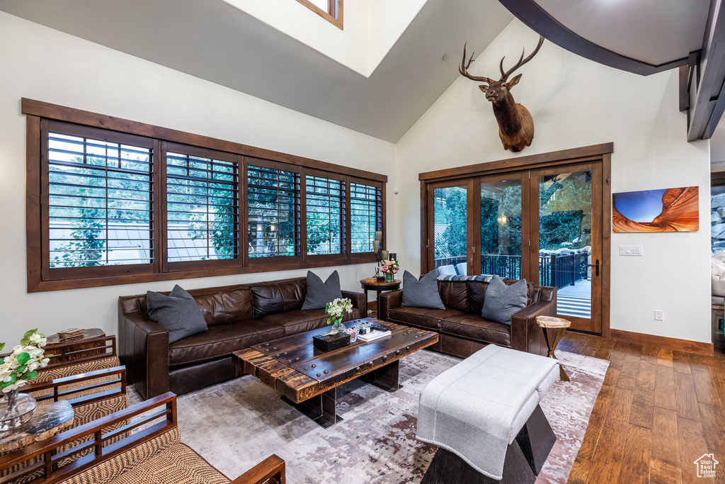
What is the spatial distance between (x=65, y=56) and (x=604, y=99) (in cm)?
586

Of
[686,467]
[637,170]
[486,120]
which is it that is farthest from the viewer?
[486,120]

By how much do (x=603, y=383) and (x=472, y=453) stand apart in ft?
7.05

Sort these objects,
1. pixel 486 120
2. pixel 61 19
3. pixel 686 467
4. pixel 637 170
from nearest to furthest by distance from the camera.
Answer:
pixel 686 467, pixel 61 19, pixel 637 170, pixel 486 120

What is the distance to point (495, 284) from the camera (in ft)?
11.3

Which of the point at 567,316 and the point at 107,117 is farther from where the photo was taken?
the point at 567,316

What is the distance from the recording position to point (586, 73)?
13.7 feet

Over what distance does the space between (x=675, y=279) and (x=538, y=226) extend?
155cm

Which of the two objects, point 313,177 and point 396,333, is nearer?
point 396,333

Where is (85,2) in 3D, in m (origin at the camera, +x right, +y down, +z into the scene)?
(-2.34, -2.02, 2.67)

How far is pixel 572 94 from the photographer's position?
4.29m

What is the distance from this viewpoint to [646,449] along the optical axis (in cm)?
193

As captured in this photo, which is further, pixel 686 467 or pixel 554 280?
pixel 554 280

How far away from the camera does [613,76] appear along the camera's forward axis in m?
3.97

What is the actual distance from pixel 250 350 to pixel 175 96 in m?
2.88

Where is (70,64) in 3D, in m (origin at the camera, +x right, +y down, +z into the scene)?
(-2.62, -1.59, 2.84)

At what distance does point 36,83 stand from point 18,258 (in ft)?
4.87

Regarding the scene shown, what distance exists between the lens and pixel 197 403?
99.3 inches

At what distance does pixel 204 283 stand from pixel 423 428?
3022 mm

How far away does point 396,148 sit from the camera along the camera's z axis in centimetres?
625

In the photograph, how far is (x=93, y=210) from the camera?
9.72ft

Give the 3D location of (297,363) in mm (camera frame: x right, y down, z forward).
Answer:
(-448, 837, 2191)

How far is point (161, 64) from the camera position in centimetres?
336
